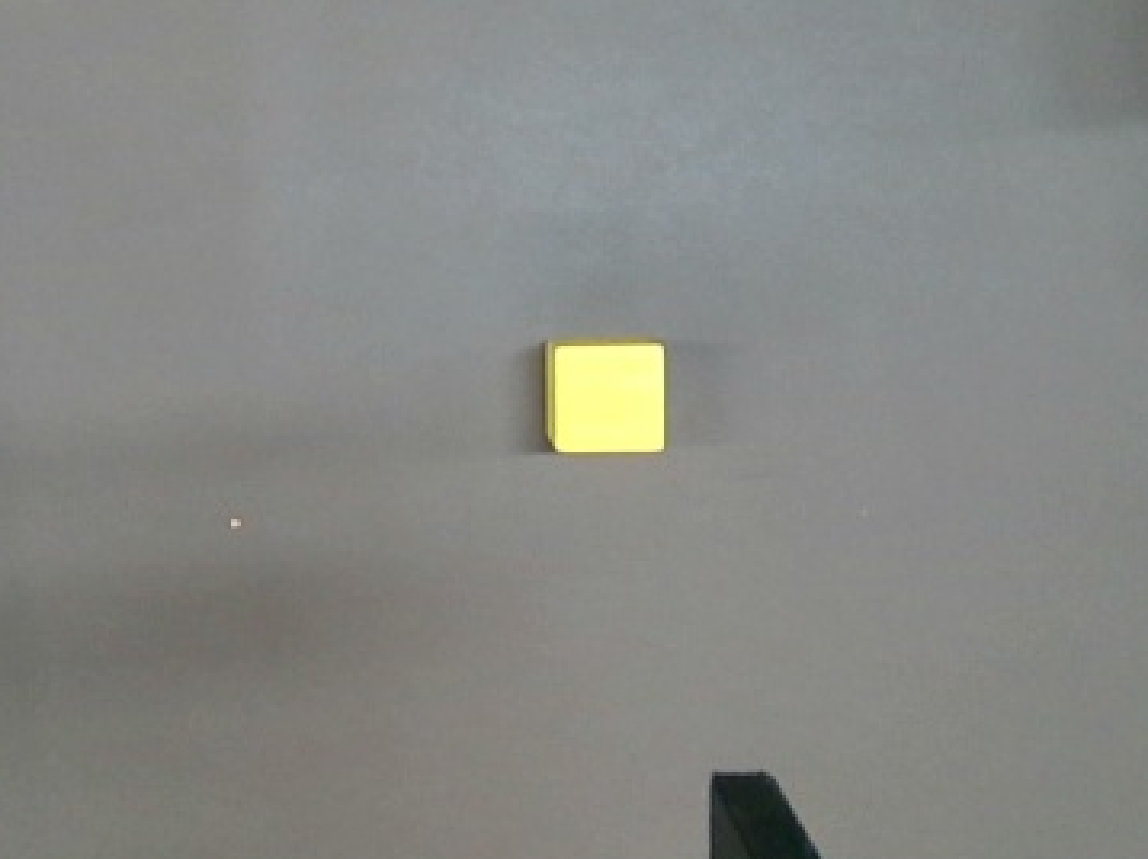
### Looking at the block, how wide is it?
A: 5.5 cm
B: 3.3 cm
A

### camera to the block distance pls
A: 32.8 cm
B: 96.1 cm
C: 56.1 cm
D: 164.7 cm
C

